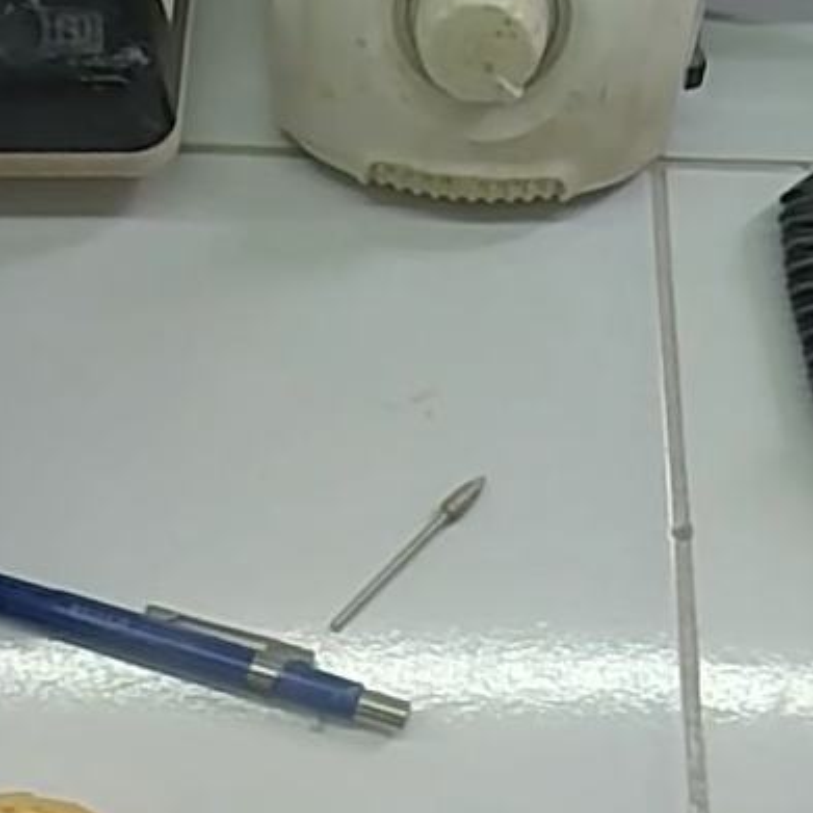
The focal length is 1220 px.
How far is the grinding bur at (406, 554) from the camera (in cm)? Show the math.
Opposite edges: (329, 632), (484, 477)
True size ~ 4.7 cm
Size in the image = sqrt((484 - 329)**2 + (632 - 477)**2) = 219 px
Distance from the camera = focal length * true size / size in the image = 1220 * 4.7 / 219 = 26.2 cm
